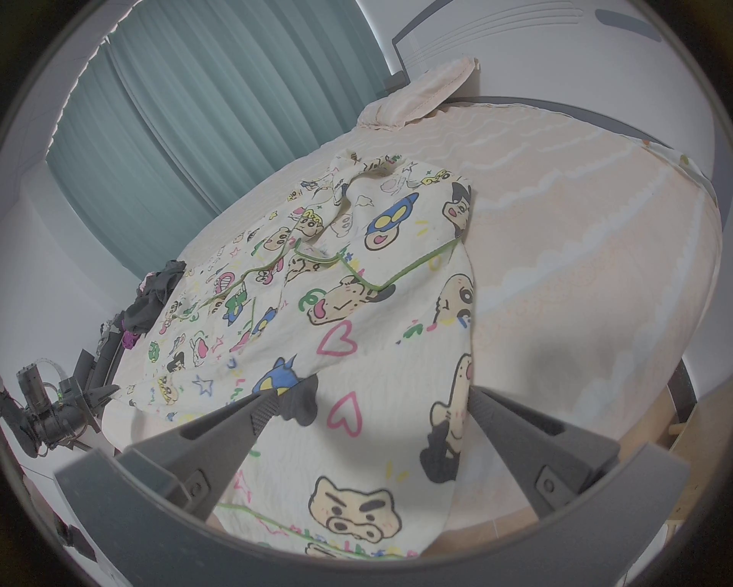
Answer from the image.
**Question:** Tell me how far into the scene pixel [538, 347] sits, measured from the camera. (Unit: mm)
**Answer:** Roughly 76 millimeters.

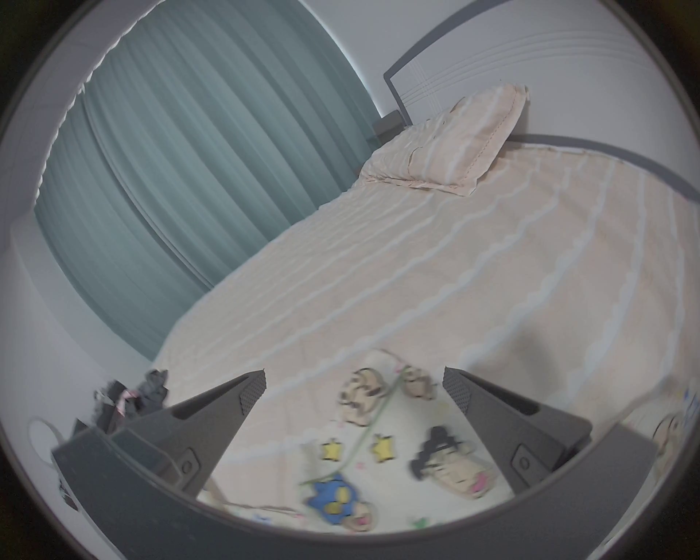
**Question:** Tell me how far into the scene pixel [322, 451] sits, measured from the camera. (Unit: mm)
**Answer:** Roughly 137 millimeters.

